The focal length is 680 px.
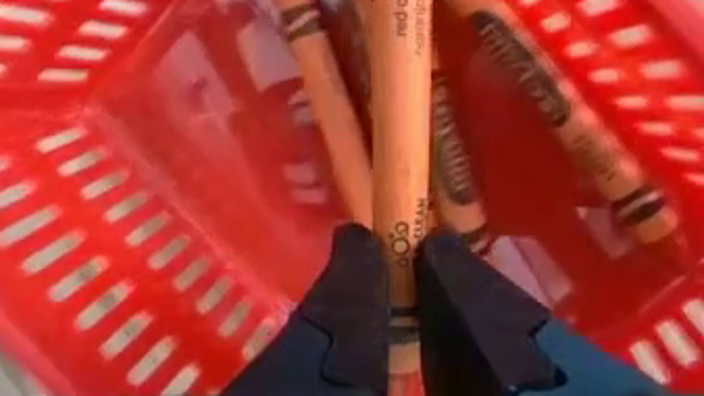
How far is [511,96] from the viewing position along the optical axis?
0.471 ft

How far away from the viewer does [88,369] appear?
0.415 feet

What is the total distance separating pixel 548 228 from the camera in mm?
150

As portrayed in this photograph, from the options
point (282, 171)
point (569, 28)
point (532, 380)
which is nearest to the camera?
point (532, 380)

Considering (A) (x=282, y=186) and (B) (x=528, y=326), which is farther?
(A) (x=282, y=186)

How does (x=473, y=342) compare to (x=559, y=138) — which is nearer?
(x=473, y=342)

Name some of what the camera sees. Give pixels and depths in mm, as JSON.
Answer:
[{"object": "red-orange crayon", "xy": [398, 19], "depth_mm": 97}]

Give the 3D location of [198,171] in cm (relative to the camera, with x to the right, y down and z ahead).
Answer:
(-3.6, -0.6, 16.0)

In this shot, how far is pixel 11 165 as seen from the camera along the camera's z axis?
139mm

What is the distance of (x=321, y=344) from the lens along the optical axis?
2.69 inches

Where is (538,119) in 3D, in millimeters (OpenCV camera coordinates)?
(40, -17, 144)

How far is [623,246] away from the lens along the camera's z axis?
148mm

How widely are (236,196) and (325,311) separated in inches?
3.47

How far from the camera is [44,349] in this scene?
0.400 feet

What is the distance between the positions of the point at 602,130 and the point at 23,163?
4.79 inches

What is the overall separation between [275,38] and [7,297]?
0.075 metres

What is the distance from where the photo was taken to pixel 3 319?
4.70 inches
